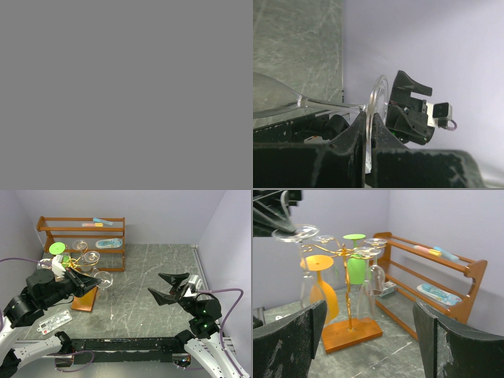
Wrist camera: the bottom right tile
[request] Work out whether the surface at (375, 330) or the surface at (286, 366) is the more distant one.
[reply] the surface at (375, 330)
[request] camera to the surface at (499, 292) distance pls
[reply] 23.7 inches
[request] How far does the surface at (322, 207) lie from the point of view of this shot?
[reply] 29.8 inches
[request] Give me the difference in range between the surface at (351, 280) and the surface at (279, 231), the first being farther.
[reply] 14.0 inches
